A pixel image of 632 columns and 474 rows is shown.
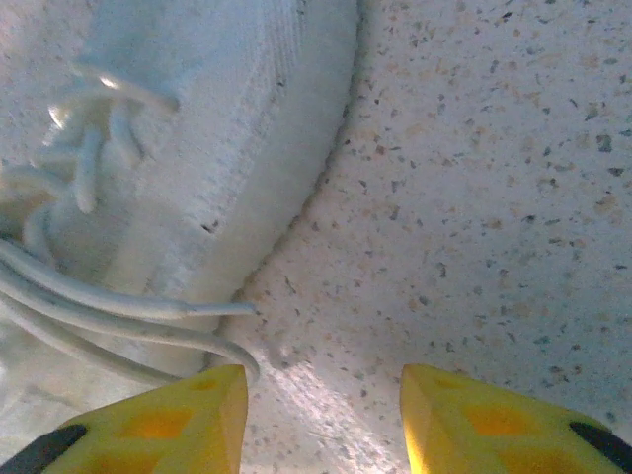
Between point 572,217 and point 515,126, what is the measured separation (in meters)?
0.03

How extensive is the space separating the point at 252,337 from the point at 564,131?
0.12 m

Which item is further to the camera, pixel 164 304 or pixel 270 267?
pixel 270 267

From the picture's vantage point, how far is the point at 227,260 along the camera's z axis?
119 mm

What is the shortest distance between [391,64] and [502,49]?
0.03m

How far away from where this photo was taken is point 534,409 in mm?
68

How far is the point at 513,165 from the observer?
0.349 feet

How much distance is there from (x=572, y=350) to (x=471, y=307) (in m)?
0.03

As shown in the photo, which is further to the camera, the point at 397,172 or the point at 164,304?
the point at 397,172

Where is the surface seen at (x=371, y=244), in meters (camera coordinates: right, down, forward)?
(0.017, 0.001, 0.123)

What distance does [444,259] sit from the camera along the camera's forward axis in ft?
0.37

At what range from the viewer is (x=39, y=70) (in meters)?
0.20

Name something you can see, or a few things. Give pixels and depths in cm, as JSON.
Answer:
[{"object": "shoe", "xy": [197, 118], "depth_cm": 11.2}]

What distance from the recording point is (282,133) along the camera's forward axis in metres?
0.11

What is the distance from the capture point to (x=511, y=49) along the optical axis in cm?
10.8

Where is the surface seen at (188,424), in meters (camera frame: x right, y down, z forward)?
(-0.022, 0.032, 0.066)

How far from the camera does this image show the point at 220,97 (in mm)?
111
